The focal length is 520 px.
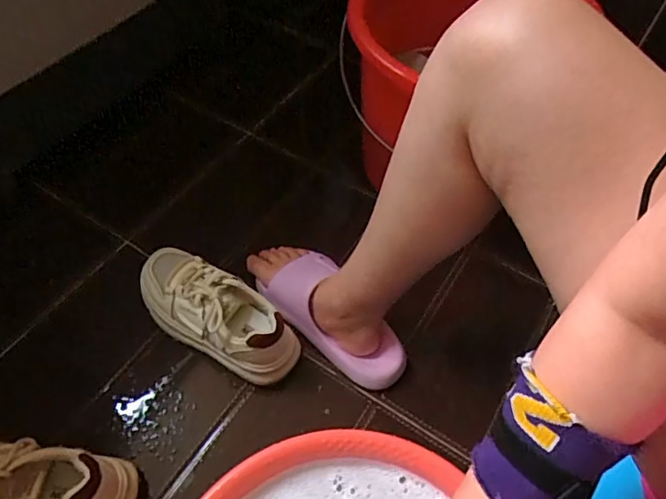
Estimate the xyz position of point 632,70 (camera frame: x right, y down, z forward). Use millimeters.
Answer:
(204, -122, 347)

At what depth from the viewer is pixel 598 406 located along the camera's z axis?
0.326 metres

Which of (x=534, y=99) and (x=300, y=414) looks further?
(x=300, y=414)

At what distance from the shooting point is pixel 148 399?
2.224 ft

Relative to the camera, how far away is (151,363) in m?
0.732

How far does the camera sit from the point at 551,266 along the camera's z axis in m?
0.407

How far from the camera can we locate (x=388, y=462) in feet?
1.794

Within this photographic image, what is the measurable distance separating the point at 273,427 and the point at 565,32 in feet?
1.801

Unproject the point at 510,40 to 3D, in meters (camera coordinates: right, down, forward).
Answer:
(0.127, -0.150, 0.369)

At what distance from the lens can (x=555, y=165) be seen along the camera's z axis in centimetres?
37.4

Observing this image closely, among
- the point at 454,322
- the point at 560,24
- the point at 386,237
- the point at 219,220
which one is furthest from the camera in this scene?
the point at 219,220

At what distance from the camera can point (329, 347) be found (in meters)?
0.718

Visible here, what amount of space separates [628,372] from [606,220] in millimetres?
111

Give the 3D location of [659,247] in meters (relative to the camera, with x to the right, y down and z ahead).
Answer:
(0.183, -0.001, 0.285)

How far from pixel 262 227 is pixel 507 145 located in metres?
0.666

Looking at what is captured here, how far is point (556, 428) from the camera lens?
33.9cm

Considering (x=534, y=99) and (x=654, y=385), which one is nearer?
(x=654, y=385)

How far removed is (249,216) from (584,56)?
2.315 feet

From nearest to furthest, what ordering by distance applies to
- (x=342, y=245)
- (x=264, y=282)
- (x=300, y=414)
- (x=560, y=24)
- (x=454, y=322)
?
(x=560, y=24) → (x=300, y=414) → (x=264, y=282) → (x=454, y=322) → (x=342, y=245)

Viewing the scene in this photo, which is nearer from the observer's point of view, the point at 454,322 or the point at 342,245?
the point at 454,322

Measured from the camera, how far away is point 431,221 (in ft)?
1.644

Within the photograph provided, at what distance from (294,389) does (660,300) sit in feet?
1.637

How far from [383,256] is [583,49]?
282mm
